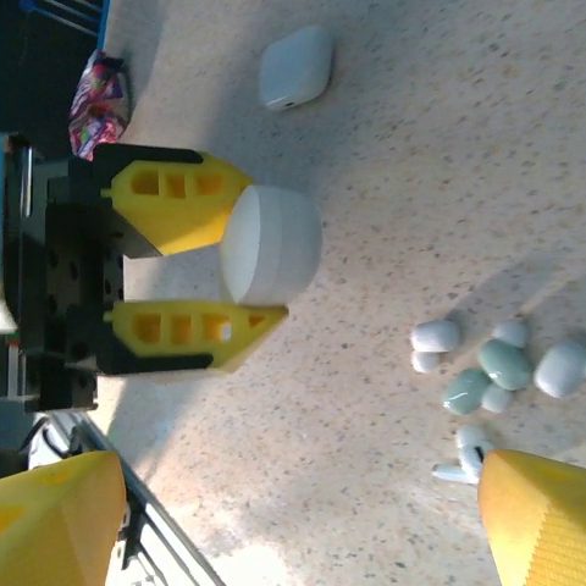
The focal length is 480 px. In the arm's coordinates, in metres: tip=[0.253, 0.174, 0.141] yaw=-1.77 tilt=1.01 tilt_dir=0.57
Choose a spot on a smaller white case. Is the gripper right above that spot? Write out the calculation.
Smaller white case: pixel (296, 67)
Where the gripper would land: (563, 431)
Error right in the image: about -0.122 m
Error up in the image: about 0.213 m
Image right, in the arm's axes = (cos(yaw), sin(yaw)) = (cos(-1.77), sin(-1.77)) = (-0.198, -0.980)
Image up, in the arm's axes = (-sin(yaw), cos(yaw)) = (0.980, -0.198)
Move = error right * image right + error up * image up = -0.122 * (-0.198, -0.980) + 0.213 * (0.980, -0.198) = (0.233, 0.077) m
Goal = tip + move = (0.253, 0.174) + (0.233, 0.077) = (0.486, 0.251) m
Length of the move = sqrt(0.233^2 + 0.077^2) = 0.245 m
Lined up (within 0.02 m)? 0.245 >= 0.02, so no
